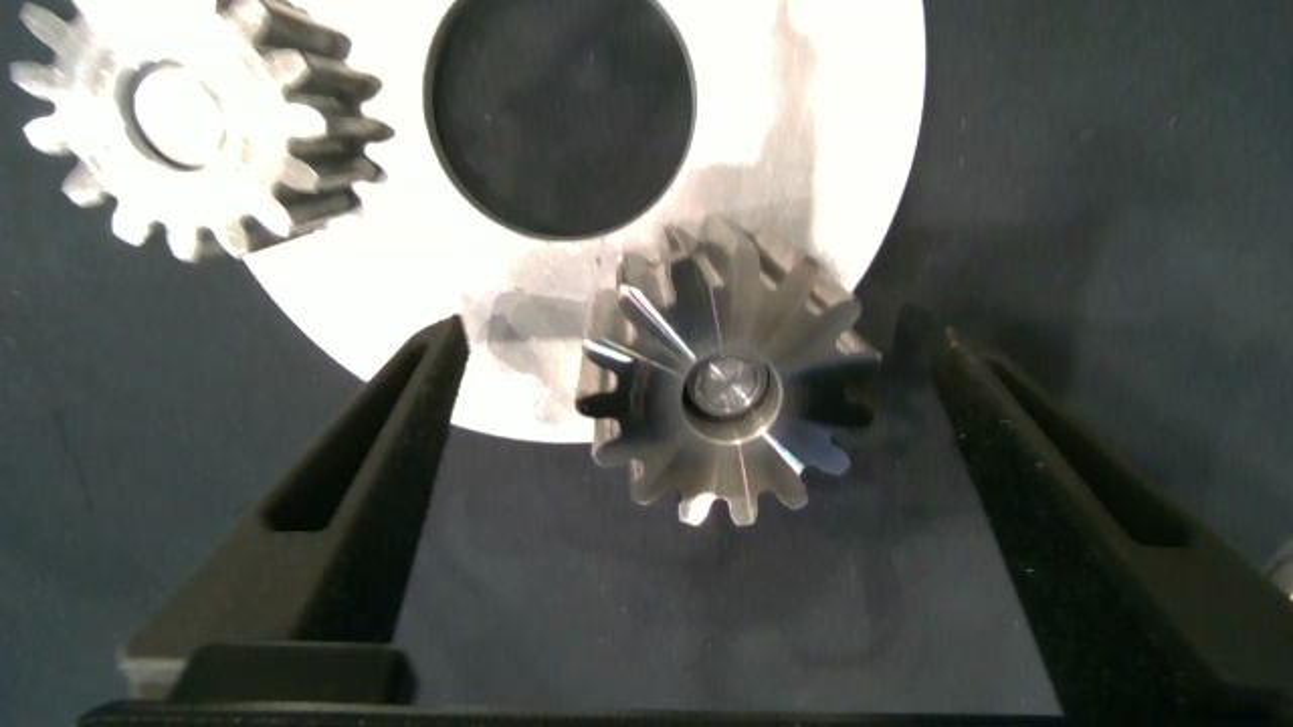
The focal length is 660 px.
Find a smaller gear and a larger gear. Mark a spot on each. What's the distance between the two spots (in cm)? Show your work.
Smaller gear: at (730, 362), depth ≈ 11.5 cm
Larger gear: at (205, 91), depth ≈ 9.4 cm
Gap across the image ≈ 8.8 cm
Depth gap = 11.5 - 9.4 = 2.1 cm
Total distance = √(gap across the image² + depth gap²) = √(8.8² + 2.1²) = 9.0 cm
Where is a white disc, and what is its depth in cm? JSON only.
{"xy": [811, 87], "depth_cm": 12.4}
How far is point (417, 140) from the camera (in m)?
0.12
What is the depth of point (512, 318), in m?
0.14
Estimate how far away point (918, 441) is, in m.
0.16
